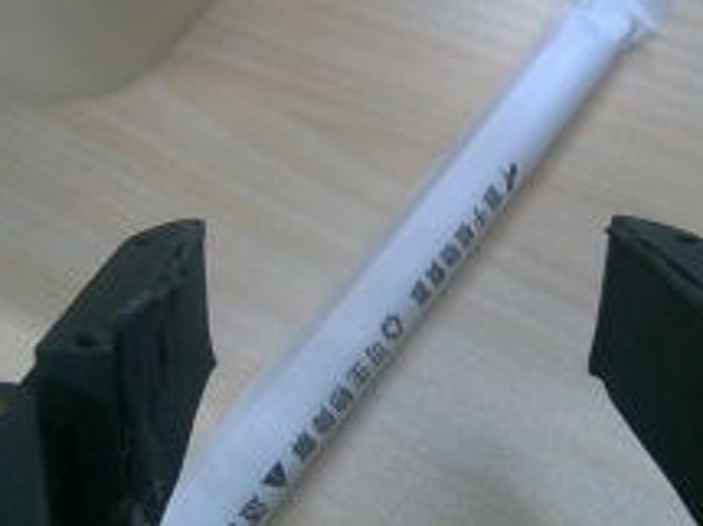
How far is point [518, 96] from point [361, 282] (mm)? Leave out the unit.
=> 63
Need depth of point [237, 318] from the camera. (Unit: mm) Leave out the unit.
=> 156
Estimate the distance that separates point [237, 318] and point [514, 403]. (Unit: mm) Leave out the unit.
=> 61
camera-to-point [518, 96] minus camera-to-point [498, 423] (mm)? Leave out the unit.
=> 26
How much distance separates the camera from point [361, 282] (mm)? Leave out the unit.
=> 153
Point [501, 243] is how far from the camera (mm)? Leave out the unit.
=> 165
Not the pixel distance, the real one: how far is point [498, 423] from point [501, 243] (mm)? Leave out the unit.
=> 41
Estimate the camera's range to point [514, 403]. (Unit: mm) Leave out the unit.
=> 149
